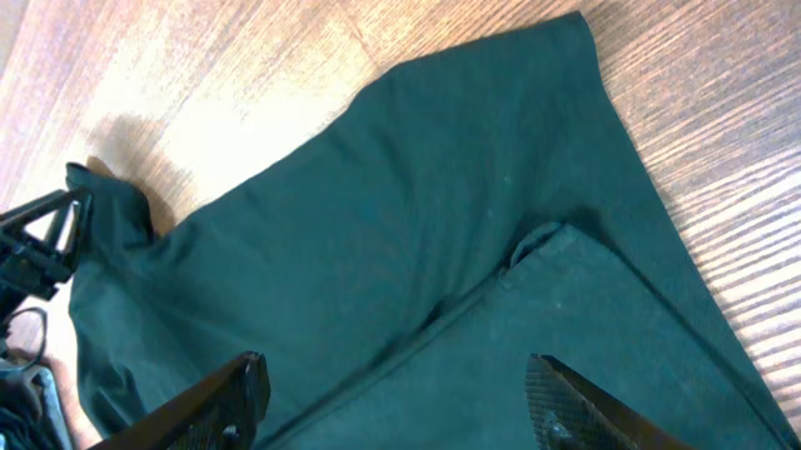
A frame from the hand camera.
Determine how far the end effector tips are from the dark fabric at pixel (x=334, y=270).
~197 mm.
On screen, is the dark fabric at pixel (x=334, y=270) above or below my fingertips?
Above.
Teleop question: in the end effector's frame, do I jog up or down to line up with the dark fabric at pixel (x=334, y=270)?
Down.
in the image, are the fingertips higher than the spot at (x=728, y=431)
Yes.
